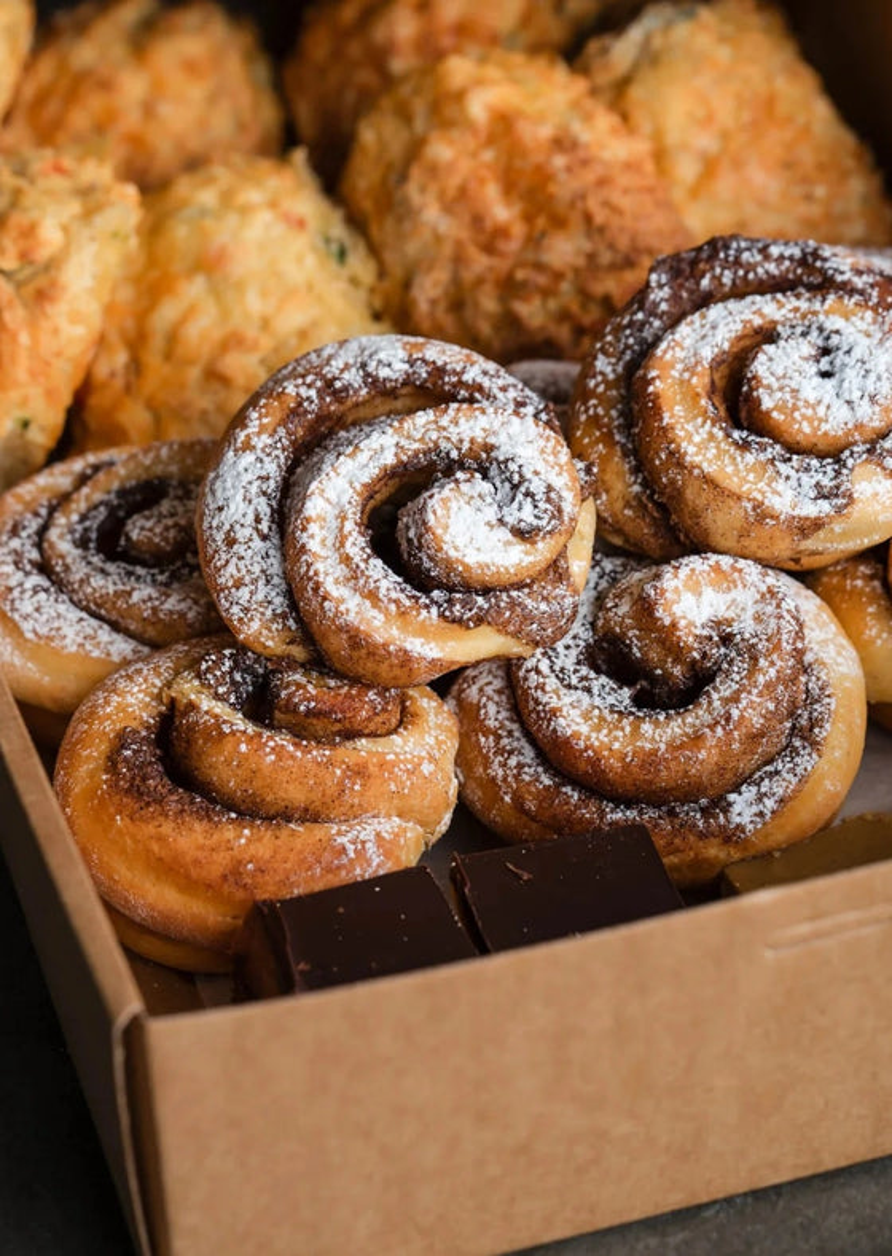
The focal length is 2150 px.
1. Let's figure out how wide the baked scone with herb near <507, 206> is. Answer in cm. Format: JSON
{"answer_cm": 7.2}
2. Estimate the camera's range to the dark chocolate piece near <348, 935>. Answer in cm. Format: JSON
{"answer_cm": 34.3}
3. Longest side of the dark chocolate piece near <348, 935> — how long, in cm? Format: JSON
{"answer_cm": 3.6}
